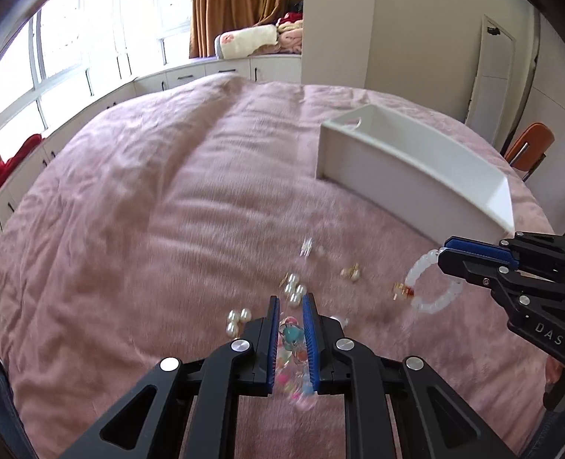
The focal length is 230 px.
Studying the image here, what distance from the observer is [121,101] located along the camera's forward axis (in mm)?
1309

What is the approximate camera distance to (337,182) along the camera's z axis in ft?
1.143

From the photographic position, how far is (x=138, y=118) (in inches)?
22.59

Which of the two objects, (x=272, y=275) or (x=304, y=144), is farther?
(x=304, y=144)

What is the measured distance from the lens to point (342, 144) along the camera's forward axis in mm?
288

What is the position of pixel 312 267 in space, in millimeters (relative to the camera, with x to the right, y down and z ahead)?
(33, 42, 247)

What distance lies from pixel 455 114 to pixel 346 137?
162.1 cm

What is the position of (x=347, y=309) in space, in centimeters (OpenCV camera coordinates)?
(6.8, 8.3, 22.0)

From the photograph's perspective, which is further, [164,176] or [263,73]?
[263,73]

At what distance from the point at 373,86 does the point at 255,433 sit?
5.156ft

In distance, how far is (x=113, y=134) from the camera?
0.537 metres

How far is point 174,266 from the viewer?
228 millimetres

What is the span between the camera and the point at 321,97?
631mm

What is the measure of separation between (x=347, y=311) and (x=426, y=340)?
10.4cm

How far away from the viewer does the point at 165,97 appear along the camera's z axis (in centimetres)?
62.3

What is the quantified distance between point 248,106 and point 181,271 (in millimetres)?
463

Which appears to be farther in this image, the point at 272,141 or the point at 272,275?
the point at 272,141
